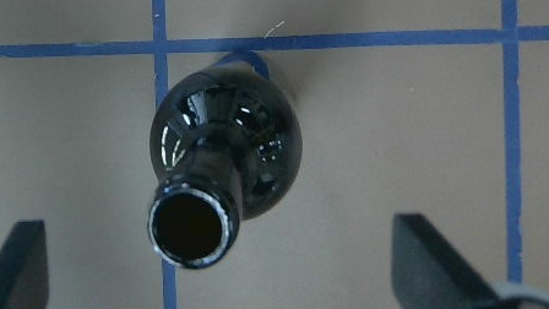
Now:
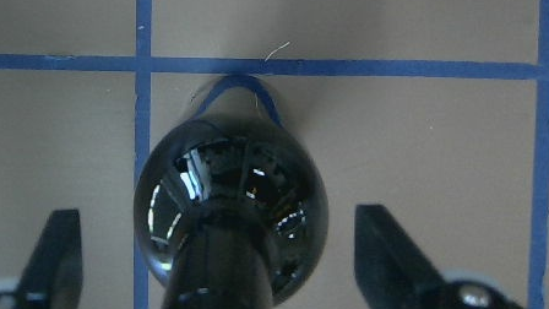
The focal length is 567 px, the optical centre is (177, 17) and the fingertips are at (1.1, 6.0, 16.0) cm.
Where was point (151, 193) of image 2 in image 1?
[161, 134]
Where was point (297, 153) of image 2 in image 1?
[278, 98]
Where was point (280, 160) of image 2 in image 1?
[263, 102]
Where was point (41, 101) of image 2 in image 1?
[75, 82]
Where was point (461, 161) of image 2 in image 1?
[439, 117]
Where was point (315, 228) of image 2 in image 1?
[290, 154]
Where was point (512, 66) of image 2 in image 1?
[480, 32]
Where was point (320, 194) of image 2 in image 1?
[294, 129]
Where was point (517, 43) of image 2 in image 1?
[483, 12]
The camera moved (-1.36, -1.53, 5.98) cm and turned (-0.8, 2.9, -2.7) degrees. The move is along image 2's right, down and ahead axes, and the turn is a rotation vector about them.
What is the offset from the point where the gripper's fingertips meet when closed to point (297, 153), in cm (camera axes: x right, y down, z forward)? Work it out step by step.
Match in image 1: (278, 98)
Lens distortion: small
Corrected for the turn = (278, 98) rotated by (0.8, -2.9, 2.7) degrees = (245, 93)
Parallax in y = 93 - 153 = -60 px
Pixels from centre = 93 - 17 = 76 px
Depth = (focal length × move down - pixels from centre × move ahead) / parallax = (567 × (-1.53) - 76 × 5.98) / (-60) = (-867.51 - 454.48) / (-60) = -1321.99 / (-60) = 22.0 cm
Right of the camera = (x - centre x) × depth / focal length = (297 - 177) × 22.0 / 567 = 4.7 cm
Down from the camera = (y - centre y) × depth / focal length = (153 - 17) × 22.0 / 567 = 5.3 cm
Offset = (right, down, depth) - fingertips = (4.7, 5.3, 22.0) - (1.1, 6.0, 16.0) = (3.6, -0.7, 6.0) cm
If I closed now, would that point be between the fingertips? no
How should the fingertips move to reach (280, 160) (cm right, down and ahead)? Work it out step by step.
Match in image 1: (263, 102)
Lens distortion: small
Corrected for the turn = (263, 102) rotated by (0.8, -2.9, 2.7) degrees = (230, 97)
Parallax in y = 97 - 160 = -63 px
Pixels from centre = 97 - 17 = 80 px
Depth = (focal length × move down - pixels from centre × move ahead) / parallax = (567 × (-1.53) - 80 × 5.98) / (-63) = (-867.51 - 478.4) / (-63) = -1345.91 / (-63) = 21.4 cm
Right of the camera = (x - centre x) × depth / focal length = (280 - 177) × 21.4 / 567 = 3.9 cm
Down from the camera = (y - centre y) × depth / focal length = (160 - 17) × 21.4 / 567 = 5.4 cm
Offset = (right, down, depth) - fingertips = (3.9, 5.4, 21.4) - (1.1, 6.0, 16.0) = (2.8, -0.6, 5.4) cm
If I closed now, would that point be between the fingertips? no
